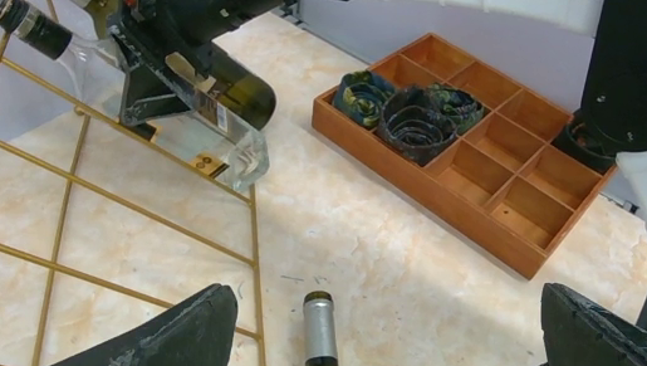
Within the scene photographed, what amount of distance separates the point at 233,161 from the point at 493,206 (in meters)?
0.310

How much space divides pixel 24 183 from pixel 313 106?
0.341 meters

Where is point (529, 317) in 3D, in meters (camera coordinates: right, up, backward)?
(0.226, -0.147, -0.565)

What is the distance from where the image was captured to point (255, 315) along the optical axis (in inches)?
21.43

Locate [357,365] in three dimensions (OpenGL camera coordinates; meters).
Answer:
(0.033, -0.176, -0.514)

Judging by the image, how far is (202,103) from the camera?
55.7 cm

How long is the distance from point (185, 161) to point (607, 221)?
20.71 inches

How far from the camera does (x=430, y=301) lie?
1.869 feet

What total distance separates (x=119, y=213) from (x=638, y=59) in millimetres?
523

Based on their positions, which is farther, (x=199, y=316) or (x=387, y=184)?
(x=387, y=184)

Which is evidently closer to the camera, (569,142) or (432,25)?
(569,142)

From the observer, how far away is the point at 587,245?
25.24 inches

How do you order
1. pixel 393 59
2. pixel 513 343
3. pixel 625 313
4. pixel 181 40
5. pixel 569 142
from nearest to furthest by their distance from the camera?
pixel 181 40, pixel 513 343, pixel 625 313, pixel 569 142, pixel 393 59

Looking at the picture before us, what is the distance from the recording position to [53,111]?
0.718 meters

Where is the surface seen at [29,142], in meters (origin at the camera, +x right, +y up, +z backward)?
(-0.342, 0.045, -0.682)

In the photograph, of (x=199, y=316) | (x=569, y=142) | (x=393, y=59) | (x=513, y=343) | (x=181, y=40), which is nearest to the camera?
(x=199, y=316)

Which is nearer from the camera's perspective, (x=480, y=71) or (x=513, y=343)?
(x=513, y=343)

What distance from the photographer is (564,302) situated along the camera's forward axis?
123 mm

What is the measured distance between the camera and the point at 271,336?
20.84 inches

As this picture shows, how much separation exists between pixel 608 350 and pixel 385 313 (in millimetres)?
472

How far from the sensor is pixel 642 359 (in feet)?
0.278

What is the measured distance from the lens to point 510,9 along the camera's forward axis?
35.1 centimetres

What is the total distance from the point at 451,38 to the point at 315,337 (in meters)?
0.539
